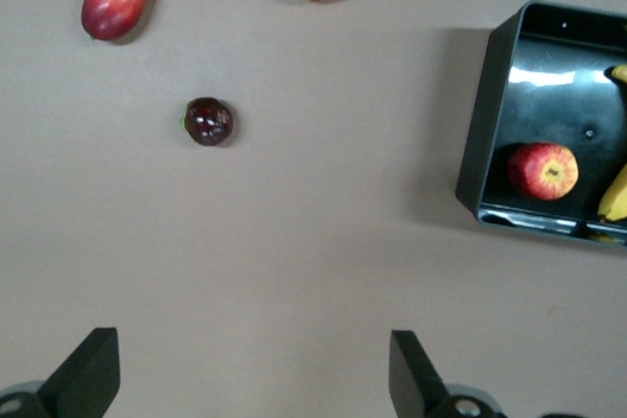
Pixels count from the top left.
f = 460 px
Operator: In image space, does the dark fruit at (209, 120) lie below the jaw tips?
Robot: No.
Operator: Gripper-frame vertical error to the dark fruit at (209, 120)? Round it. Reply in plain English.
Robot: Shift 10cm up to line up.
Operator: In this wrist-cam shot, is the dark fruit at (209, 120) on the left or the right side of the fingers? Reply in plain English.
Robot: Left, I think.
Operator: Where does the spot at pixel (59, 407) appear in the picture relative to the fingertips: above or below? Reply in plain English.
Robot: In the picture, the spot at pixel (59, 407) is below the fingertips.
